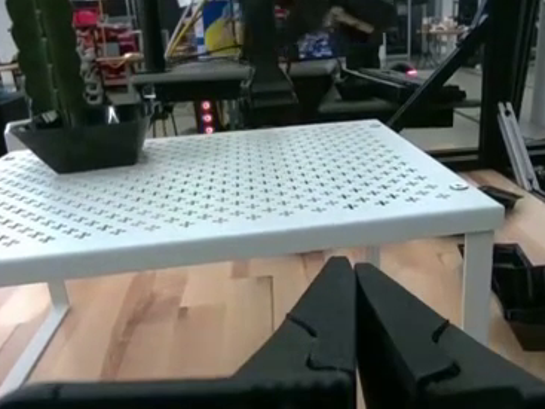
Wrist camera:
What distance is the board at x=236, y=182 from the camera at, in centimetres? 29.2
How much lateral travel brings the tool tip in line with the board at x=236, y=182, in centimetres? Count right as positive. -5.8
